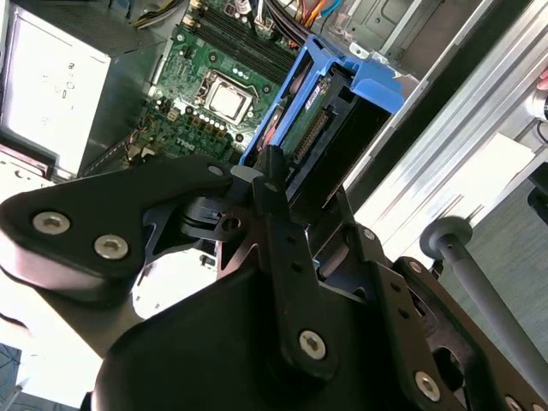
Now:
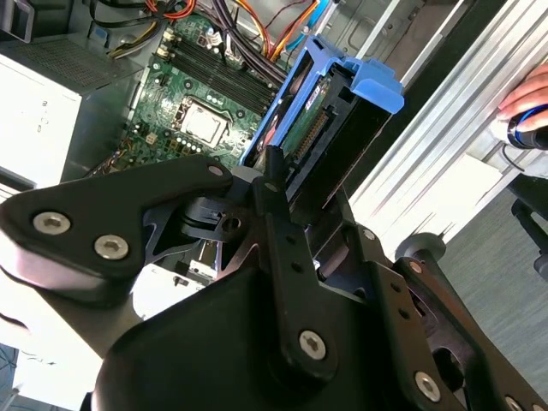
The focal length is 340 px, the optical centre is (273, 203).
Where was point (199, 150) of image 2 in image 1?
[222, 127]
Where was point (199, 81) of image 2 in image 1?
[224, 54]
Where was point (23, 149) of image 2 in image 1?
[46, 117]
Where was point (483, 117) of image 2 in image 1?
[518, 93]
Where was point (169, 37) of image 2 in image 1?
[196, 4]
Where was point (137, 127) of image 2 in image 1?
[158, 102]
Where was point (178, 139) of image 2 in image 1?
[201, 116]
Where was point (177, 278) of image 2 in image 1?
[204, 257]
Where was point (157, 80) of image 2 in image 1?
[181, 52]
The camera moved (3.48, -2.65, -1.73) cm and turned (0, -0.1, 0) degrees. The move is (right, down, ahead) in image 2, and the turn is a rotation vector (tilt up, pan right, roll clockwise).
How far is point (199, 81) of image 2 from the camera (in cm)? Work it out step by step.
In image 1: (224, 54)
Lens distortion: small
Without the rotation = (224, 54) rotated by (0, 0.1, 0) degrees = (225, 54)
Shift in y = 54 - 81 = -27 px
Pixels from centre = 54 - 203 = -149 px
Depth = (focal length × move down - pixels from centre × move ahead) / shift = (340 × (-2.65) - (-149) × (-1.73)) / (-27) = (-901 - 257.77) / (-27) = -1158.77 / (-27) = 42.9 cm
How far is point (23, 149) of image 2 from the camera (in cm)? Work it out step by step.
In image 1: (46, 117)
Lens distortion: small
Without the rotation = (46, 117) rotated by (0, 0.1, 0) degrees = (47, 117)
Shift in y = 117 - 149 = -32 px
Pixels from centre = 117 - 203 = -86 px
Depth = (focal length × move down - pixels from centre × move ahead) / shift = (340 × (-2.65) - (-86) × (-1.73)) / (-32) = (-901 - 148.78) / (-32) = -1049.78 / (-32) = 32.8 cm
